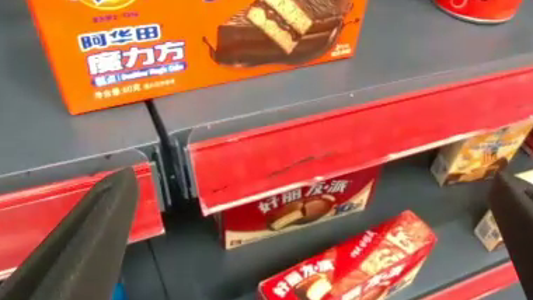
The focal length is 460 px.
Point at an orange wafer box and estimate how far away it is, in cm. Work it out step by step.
Pixel: (194, 17)
Endpoints: (38, 30), (359, 30)
Span in pixels = 359 - 38 = 321 px
True span ≈ 17.5 cm
Distance = focal length * true span / span in pixels = 460 * 17.5 / 321 = 25.1 cm
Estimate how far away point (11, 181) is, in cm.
21.4
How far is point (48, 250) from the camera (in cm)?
9.1
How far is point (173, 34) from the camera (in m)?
0.233
